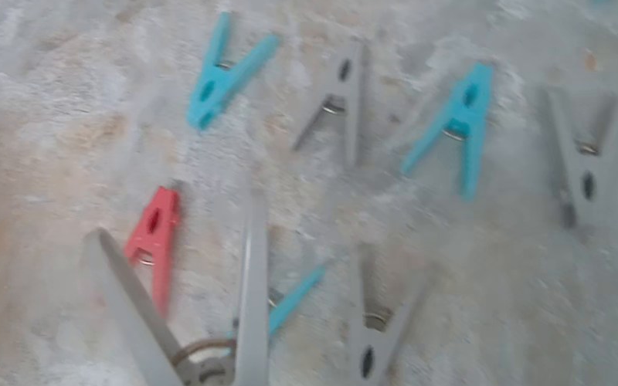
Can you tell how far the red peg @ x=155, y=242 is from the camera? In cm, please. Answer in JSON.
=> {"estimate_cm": 22.2}
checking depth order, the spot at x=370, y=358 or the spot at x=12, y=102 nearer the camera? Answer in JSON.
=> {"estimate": "spot at x=370, y=358"}
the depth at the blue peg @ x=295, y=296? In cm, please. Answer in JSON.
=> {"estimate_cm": 21.9}
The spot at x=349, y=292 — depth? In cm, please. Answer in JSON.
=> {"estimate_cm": 22.8}
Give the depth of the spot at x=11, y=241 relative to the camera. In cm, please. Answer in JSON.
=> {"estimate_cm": 23.7}
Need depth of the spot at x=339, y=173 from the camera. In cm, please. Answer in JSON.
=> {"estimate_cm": 24.0}
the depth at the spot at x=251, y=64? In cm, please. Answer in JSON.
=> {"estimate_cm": 24.4}
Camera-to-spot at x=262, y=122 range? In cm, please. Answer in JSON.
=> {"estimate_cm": 24.7}
